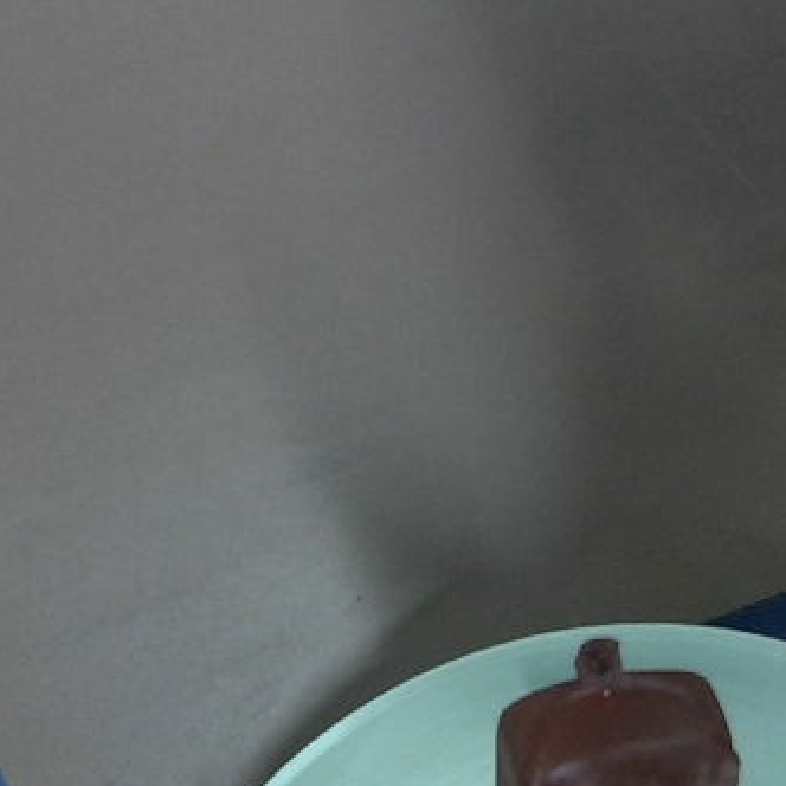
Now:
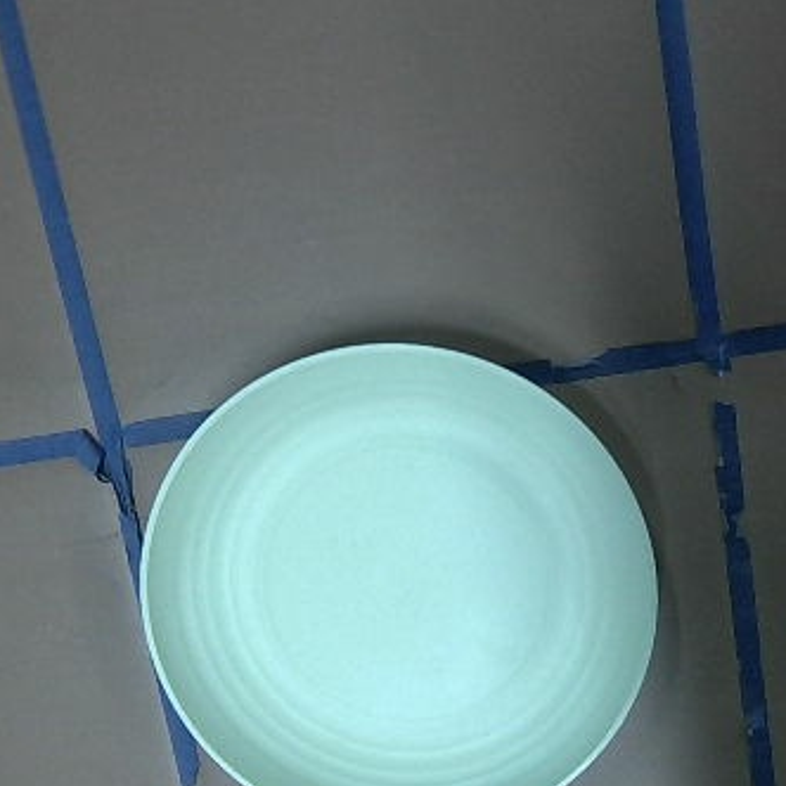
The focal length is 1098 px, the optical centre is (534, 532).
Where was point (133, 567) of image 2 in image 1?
out of view
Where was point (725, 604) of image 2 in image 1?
out of view
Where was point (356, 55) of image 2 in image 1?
[357, 132]
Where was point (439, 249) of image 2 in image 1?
[568, 440]
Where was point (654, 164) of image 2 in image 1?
out of view
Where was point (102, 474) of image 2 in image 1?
out of view
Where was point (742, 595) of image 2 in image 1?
out of view
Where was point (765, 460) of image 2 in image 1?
out of view
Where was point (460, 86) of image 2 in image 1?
[554, 148]
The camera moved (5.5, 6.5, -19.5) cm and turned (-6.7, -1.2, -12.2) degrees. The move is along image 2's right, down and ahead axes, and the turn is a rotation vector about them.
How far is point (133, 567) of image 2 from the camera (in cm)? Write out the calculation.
Match in image 1: out of view, so can't triangulate
Estimated depth ≈ 45.3 cm
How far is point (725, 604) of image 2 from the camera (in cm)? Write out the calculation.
Match in image 1: out of view, so can't triangulate
Estimated depth ≈ 45.4 cm
